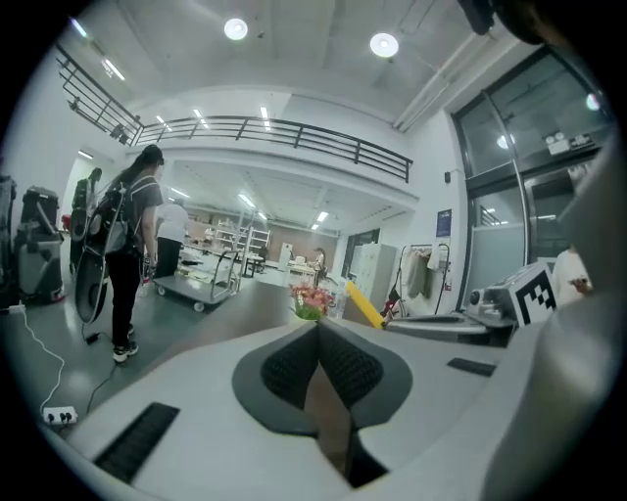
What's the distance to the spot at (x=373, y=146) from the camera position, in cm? ~292.0 centimeters
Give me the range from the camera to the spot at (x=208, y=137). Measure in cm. ~251.2 centimeters
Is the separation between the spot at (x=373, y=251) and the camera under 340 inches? Yes
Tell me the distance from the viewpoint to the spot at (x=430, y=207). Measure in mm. ~2397 millimeters
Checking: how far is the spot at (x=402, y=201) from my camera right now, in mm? ~2791 millimeters
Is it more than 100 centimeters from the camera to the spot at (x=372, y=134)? Yes
